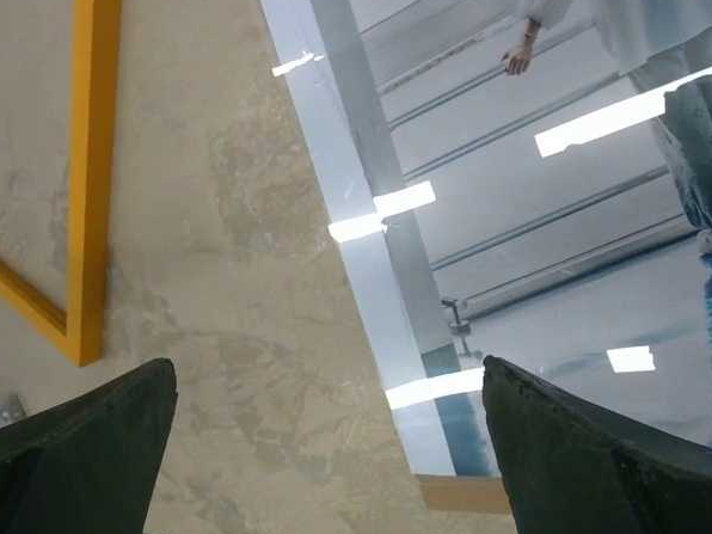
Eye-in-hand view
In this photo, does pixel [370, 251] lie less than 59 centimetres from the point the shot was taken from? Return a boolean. True
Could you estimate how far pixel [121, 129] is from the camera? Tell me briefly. The estimated depth of pixel [121, 129] from the camera is 35.1 centimetres.
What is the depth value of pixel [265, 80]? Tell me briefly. Looking through the camera, pixel [265, 80] is about 27.8 centimetres away.
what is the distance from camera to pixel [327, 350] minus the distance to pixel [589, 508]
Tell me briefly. The difference in camera distance, pixel [327, 350] minus pixel [589, 508], is 21.3 centimetres.
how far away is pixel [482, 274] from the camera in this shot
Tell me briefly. Measured from the camera, pixel [482, 274] is 23.7 centimetres away.
